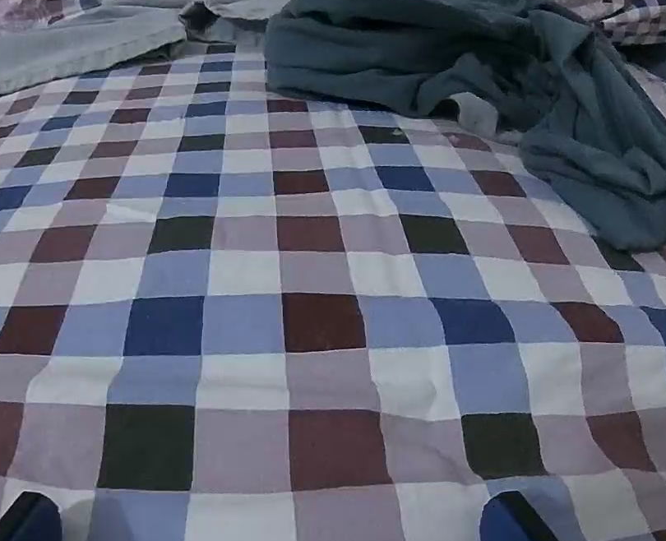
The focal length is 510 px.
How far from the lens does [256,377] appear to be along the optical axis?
13.7 cm

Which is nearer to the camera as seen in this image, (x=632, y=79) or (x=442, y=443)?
(x=442, y=443)

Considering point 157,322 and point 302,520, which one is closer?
point 302,520

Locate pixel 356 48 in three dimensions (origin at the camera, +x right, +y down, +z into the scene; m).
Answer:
(0.017, -0.133, 0.282)

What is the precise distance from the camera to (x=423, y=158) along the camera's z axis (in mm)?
259

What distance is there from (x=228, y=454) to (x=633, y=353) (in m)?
0.149

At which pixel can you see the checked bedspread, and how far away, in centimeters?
(196, 311), 15.7 centimeters

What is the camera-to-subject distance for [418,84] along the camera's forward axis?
29.0cm

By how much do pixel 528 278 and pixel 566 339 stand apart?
33 millimetres

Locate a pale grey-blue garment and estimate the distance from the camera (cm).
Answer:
[80, 43], 38.9 cm

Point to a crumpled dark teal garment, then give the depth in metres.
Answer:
(516, 72), 0.288 metres

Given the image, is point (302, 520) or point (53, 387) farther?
point (53, 387)

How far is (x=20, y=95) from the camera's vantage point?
0.336 metres

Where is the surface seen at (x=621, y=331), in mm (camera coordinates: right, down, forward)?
(112, 19, 173)

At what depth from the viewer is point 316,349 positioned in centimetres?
14.8

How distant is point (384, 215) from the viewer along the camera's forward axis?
0.212 m

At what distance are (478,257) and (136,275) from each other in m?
0.129

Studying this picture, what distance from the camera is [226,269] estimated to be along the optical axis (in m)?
0.175

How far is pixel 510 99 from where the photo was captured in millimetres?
284
